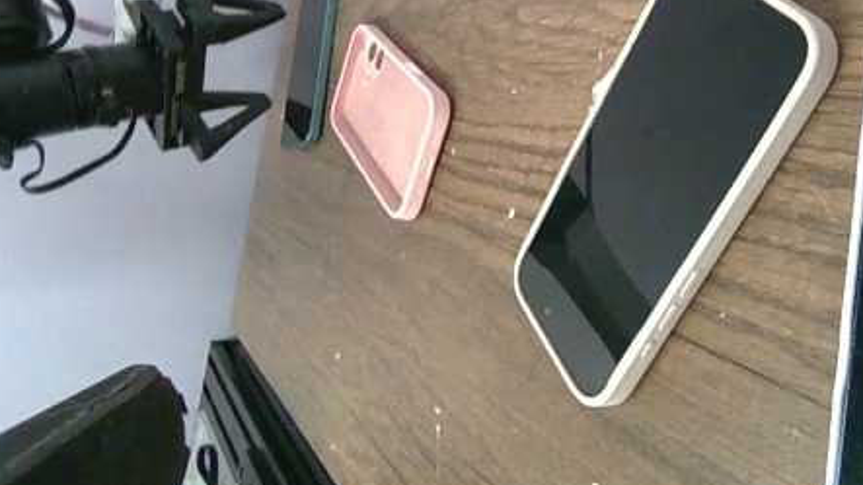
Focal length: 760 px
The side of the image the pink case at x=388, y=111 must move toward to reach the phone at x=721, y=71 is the right.
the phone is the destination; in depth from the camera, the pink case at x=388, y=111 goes closer
